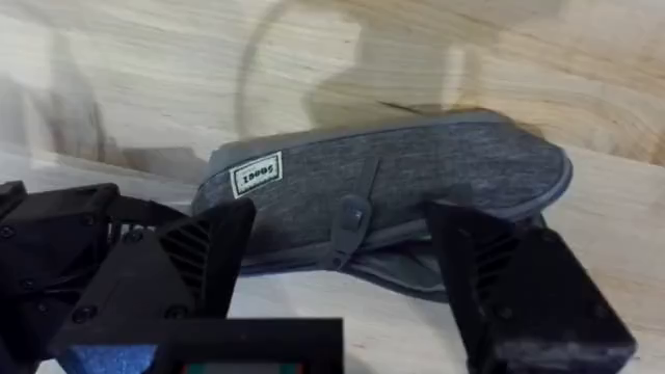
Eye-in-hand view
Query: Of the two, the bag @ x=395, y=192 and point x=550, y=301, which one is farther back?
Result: bag @ x=395, y=192
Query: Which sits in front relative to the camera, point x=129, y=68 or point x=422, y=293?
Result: point x=422, y=293
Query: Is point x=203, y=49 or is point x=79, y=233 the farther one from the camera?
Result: point x=203, y=49
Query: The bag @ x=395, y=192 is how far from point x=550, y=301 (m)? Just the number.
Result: 0.107
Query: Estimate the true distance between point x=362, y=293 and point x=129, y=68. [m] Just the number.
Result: 0.245
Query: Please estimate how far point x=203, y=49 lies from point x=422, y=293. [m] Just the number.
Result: 0.210
